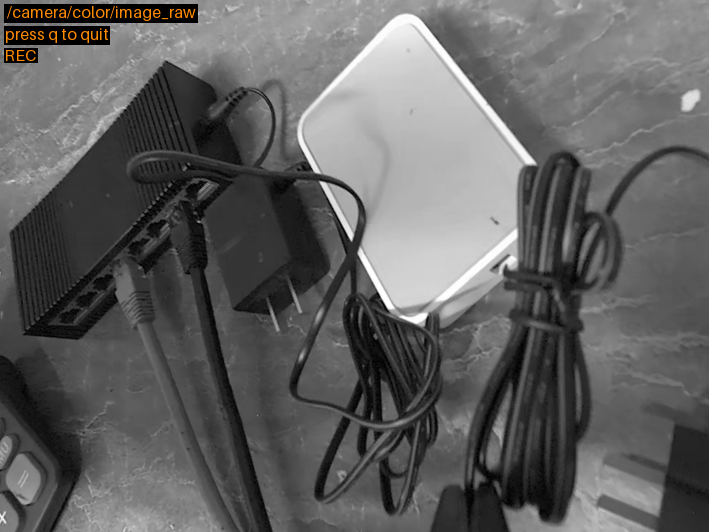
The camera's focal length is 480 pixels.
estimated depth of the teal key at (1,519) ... 12 inches.
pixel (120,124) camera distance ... 11 inches.
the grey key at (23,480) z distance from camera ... 11 inches.
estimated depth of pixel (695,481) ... 4 inches.
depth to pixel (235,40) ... 11 inches.
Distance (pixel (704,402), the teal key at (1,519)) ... 13 inches.
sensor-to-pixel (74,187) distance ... 12 inches.
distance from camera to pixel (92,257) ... 11 inches.
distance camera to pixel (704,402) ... 5 inches.
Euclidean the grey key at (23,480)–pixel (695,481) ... 12 inches.
